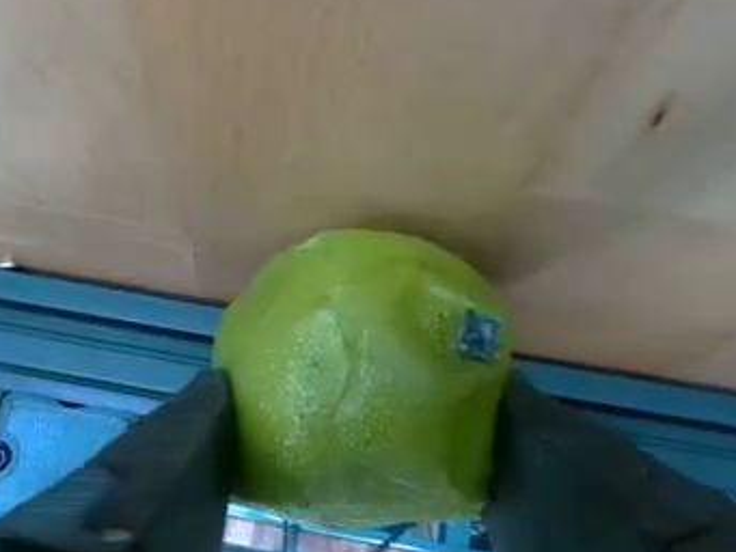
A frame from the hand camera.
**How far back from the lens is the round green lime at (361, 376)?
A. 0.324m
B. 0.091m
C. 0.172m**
B

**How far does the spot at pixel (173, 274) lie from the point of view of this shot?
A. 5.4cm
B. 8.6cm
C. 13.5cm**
C

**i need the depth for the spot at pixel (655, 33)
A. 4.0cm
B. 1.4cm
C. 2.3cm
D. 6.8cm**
D

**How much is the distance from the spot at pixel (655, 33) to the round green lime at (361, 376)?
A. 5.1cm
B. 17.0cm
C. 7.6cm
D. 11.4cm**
A

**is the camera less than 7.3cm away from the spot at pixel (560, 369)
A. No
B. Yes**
A

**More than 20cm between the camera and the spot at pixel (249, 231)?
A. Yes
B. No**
B

